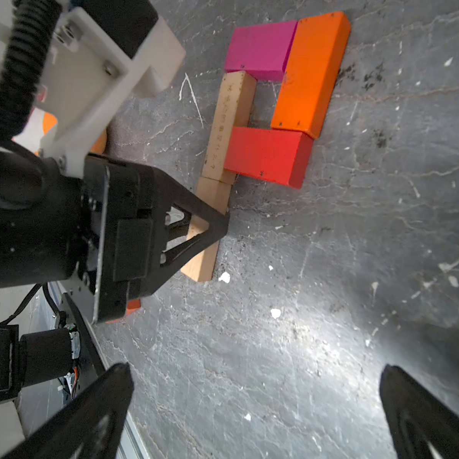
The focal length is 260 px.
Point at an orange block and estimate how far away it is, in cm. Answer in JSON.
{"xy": [323, 32], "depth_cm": 14.3}
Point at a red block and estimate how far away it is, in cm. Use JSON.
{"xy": [266, 155], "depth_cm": 16.3}
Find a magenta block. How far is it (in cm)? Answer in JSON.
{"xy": [259, 50], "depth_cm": 17.4}
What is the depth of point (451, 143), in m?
0.114
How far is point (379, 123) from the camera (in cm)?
13.5
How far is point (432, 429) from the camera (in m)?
0.074
